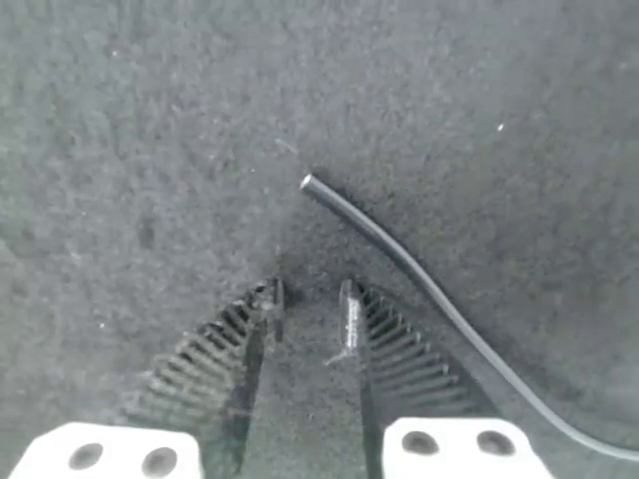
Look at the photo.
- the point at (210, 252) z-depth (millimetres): 132
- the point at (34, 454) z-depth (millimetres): 72
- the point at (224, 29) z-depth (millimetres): 107
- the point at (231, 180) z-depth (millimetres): 122
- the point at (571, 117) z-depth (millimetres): 113
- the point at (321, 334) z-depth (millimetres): 140
